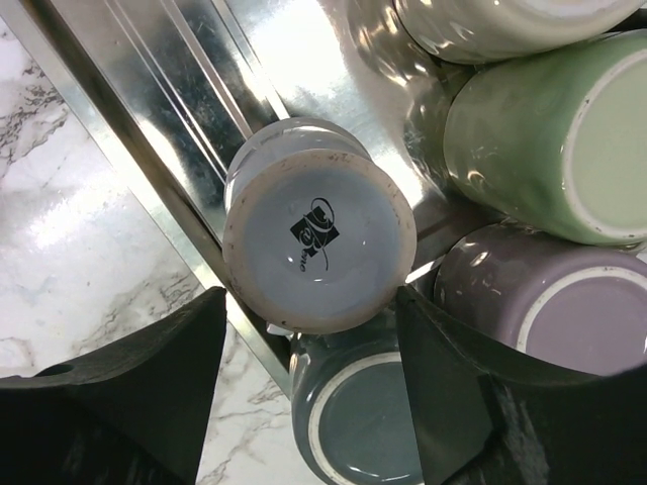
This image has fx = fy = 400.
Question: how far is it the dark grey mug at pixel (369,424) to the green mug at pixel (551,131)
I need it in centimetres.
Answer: 13.6 centimetres

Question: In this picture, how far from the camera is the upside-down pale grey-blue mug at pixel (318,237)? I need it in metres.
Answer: 0.137 metres

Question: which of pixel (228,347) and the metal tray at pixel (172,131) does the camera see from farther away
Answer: Pixel (228,347)

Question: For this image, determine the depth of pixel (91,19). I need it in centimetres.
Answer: 18.6 centimetres

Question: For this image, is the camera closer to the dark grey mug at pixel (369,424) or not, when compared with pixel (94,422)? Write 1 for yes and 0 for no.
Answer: 0

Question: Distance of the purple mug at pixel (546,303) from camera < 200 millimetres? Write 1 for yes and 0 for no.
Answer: 1

